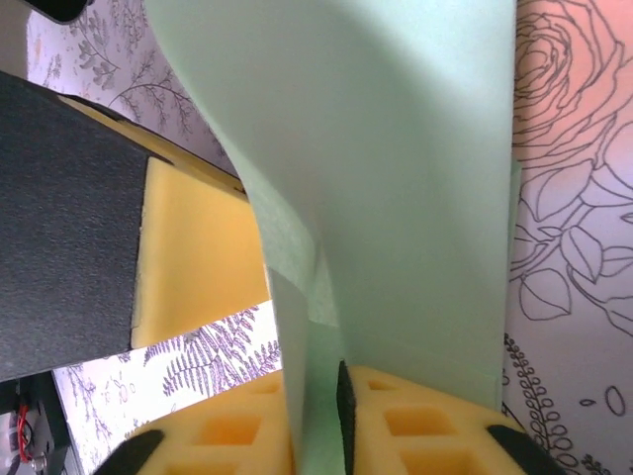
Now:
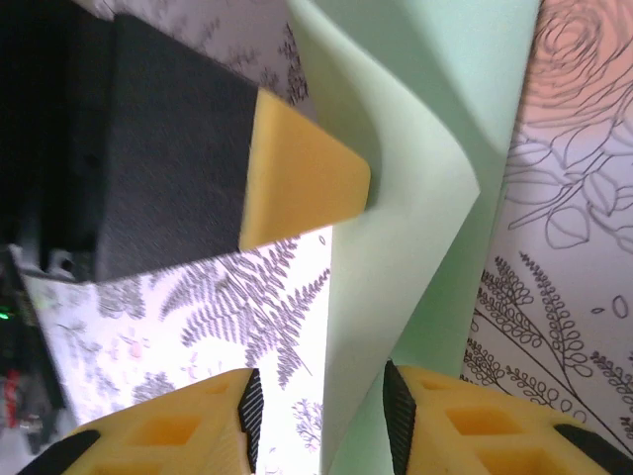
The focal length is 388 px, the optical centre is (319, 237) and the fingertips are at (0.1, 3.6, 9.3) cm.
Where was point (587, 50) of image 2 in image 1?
[556, 76]
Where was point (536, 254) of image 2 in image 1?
[510, 326]
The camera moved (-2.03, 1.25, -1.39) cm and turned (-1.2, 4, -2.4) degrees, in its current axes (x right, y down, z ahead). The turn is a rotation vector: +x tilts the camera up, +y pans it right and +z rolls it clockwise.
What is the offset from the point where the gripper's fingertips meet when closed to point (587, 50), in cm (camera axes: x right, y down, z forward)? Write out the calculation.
Same point in image 1: (556, 76)
Lens distortion: small
Corrected for the turn = (556, 76) rotated by (1.2, -4, 2.4) degrees = (528, 82)
Shift in x = 528 - 587 = -59 px
Pixels from centre = 528 - 319 = 209 px
Depth = (focal length × move right - pixels from centre × move ahead) / shift = (388 × (-2.03) - 209 × (-1.39)) / (-59) = (-787.64 - (-290.51)) / (-59) = -497.13 / (-59) = 8.4 cm
Right of the camera = (x - centre x) × depth / focal length = (587 - 319) × 8.4 / 388 = 5.8 cm
Down from the camera = (y - centre y) × depth / focal length = (50 - 237) × 8.4 / 388 = -4.0 cm
Offset = (right, down, depth) - fingertips = (5.8, -4.0, 8.4) - (0.1, 3.6, 9.3) = (5.7, -7.6, -0.9) cm
Would the fingertips close on that exact spot? no
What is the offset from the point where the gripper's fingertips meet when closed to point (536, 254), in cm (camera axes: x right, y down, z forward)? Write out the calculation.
Same point in image 1: (510, 326)
Lens distortion: small
Corrected for the turn = (510, 326) rotated by (1.2, -4, 2.4) degrees = (473, 322)
Shift in y = 322 - 254 = 68 px
Pixels from centre = 322 - 237 = 85 px
Depth = (focal length × move down - pixels from centre × move ahead) / shift = (388 × 1.25 - 85 × (-1.39)) / 68 = (485 - (-118.15)) / 68 = 603.15 / 68 = 8.9 cm
Right of the camera = (x - centre x) × depth / focal length = (536 - 319) × 8.9 / 388 = 5.0 cm
Down from the camera = (y - centre y) × depth / focal length = (254 - 237) × 8.9 / 388 = 0.4 cm
Offset = (right, down, depth) - fingertips = (5.0, 0.4, 8.9) - (0.1, 3.6, 9.3) = (4.9, -3.2, -0.4) cm
Would the fingertips close on that exact spot? no
